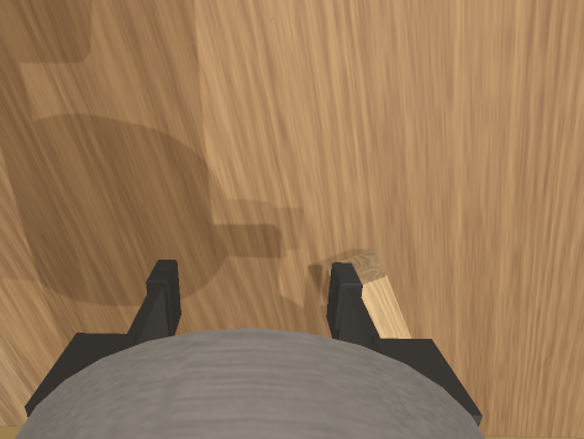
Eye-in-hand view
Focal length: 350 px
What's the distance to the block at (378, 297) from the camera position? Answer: 0.157 m.
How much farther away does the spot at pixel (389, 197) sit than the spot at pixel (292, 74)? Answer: 0.024 m.
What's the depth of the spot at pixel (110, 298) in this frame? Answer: 0.175 m.
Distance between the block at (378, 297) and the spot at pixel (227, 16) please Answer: 0.128 m.
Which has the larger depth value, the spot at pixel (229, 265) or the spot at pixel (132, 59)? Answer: The spot at pixel (229, 265).
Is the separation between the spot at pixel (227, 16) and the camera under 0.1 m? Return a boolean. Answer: False
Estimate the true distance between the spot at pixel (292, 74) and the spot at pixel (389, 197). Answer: 0.068 m.
